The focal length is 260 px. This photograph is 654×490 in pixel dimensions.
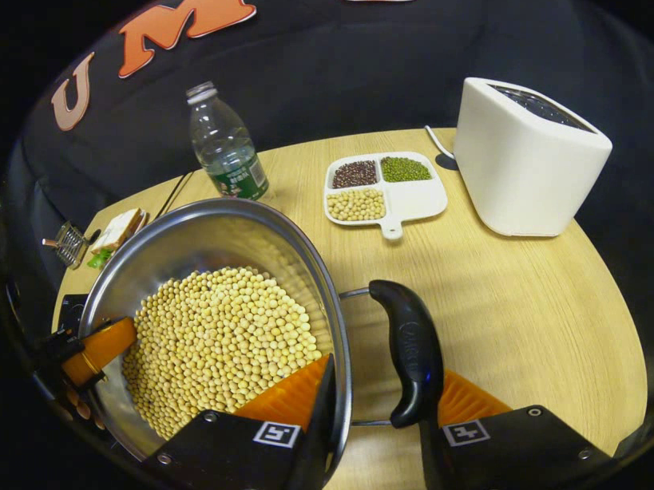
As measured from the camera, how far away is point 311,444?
0.198ft

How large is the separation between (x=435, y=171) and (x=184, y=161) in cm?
54.7

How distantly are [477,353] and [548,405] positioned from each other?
95 millimetres

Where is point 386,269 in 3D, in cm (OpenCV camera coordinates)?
(5.9, 2.7, 25.4)

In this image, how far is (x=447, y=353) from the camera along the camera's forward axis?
0.600 ft

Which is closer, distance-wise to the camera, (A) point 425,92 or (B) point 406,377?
(B) point 406,377

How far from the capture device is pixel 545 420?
4.2 centimetres

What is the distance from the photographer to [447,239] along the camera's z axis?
0.870ft

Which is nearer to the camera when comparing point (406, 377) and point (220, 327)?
point (406, 377)

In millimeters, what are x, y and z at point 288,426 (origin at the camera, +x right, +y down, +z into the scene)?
(-15, 65, 64)

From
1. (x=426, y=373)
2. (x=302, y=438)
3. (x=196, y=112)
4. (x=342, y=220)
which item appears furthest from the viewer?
(x=342, y=220)

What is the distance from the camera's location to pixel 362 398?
6.73 inches

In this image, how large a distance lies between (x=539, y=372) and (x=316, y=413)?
0.204 m

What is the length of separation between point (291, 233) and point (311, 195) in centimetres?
22.1

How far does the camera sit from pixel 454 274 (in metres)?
0.234

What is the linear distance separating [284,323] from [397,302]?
10.0 centimetres

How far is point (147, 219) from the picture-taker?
43.8cm

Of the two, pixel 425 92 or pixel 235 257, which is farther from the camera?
pixel 425 92

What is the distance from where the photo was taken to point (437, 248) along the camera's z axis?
0.851 feet

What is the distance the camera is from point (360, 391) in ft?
0.576

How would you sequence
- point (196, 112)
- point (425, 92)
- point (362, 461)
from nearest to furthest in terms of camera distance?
point (362, 461) → point (196, 112) → point (425, 92)

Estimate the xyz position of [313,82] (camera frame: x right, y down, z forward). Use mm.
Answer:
(-41, -378, 445)

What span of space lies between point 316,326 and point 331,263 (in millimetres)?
107
